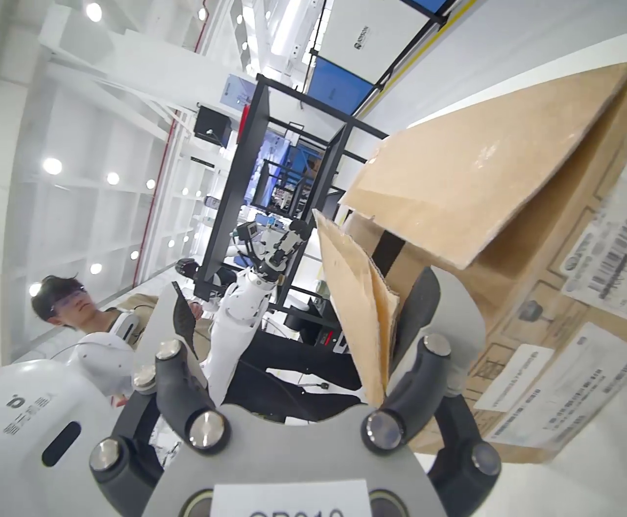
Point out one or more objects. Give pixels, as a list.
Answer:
- box [490,185]

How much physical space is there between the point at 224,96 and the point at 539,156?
4232mm

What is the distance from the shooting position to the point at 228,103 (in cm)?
340.5

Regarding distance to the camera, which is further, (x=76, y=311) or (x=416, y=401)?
(x=76, y=311)

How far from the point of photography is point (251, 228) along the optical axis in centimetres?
54.4

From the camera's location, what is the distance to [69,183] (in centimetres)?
378.2

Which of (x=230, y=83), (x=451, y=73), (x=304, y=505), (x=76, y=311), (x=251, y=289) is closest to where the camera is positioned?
(x=304, y=505)

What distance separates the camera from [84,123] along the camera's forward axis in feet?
12.069

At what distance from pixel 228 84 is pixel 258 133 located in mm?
3215

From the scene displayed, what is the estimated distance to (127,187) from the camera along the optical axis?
5.065 metres

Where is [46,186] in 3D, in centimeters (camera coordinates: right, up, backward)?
(-406.1, 115.3, -341.7)

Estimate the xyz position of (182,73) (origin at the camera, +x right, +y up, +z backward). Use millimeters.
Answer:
(-1855, 2744, -3318)

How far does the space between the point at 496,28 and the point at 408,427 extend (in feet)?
7.209

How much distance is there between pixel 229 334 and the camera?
0.595 meters

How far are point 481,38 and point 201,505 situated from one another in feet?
7.580

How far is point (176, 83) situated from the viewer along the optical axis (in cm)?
336.9

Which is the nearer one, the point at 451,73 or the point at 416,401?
the point at 416,401

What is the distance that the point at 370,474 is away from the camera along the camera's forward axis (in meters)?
0.063
